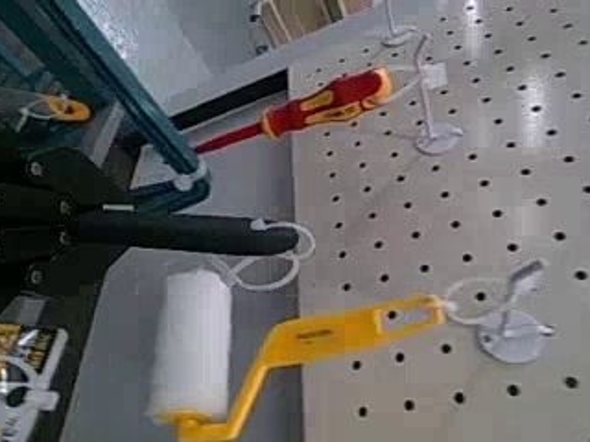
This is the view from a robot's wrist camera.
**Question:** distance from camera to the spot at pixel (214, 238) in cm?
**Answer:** I'd say 12.8 centimeters.

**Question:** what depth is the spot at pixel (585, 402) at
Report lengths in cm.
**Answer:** The spot at pixel (585, 402) sits about 20.4 centimeters away.

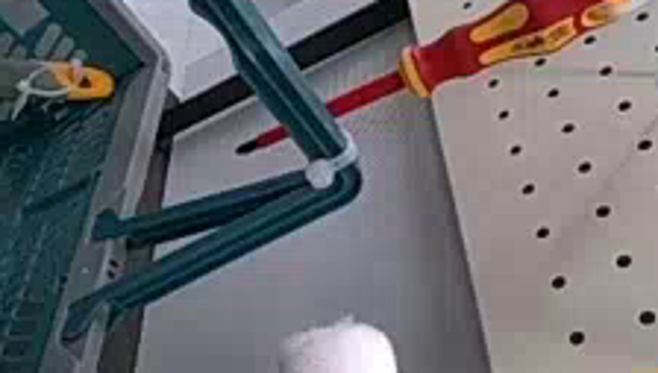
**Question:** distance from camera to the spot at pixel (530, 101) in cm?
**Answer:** I'd say 36.5 centimeters.

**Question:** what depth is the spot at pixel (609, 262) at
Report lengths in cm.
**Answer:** The spot at pixel (609, 262) sits about 28.4 centimeters away.

